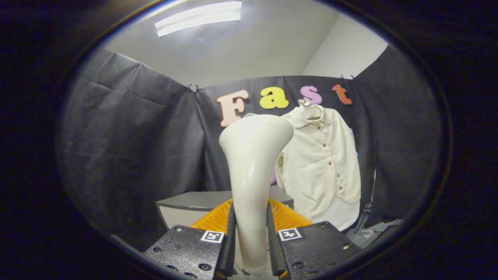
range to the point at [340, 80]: 102.1 centimeters
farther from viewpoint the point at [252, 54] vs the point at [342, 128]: the point at [252, 54]
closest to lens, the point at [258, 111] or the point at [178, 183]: the point at [178, 183]
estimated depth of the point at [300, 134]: 54.3 centimeters
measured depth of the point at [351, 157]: 50.8 centimeters
